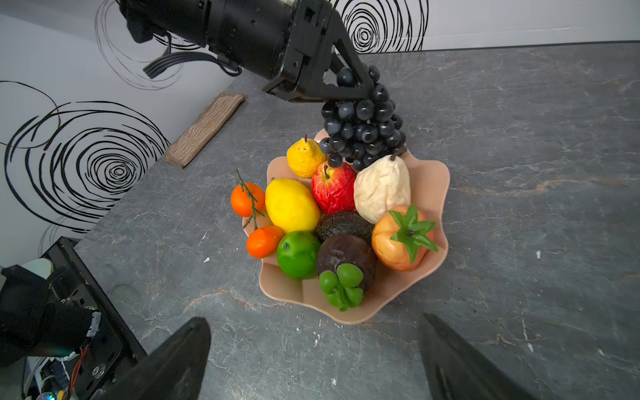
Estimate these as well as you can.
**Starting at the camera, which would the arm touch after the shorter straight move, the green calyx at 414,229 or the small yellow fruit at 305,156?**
the green calyx

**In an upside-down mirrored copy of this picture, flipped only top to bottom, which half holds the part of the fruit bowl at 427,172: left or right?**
right

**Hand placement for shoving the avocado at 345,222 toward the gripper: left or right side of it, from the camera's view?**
right

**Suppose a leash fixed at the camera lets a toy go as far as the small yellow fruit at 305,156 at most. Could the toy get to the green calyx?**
yes

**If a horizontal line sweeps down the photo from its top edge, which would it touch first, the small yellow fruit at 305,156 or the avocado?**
the small yellow fruit

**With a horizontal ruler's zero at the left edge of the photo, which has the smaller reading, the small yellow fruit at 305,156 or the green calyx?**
the small yellow fruit

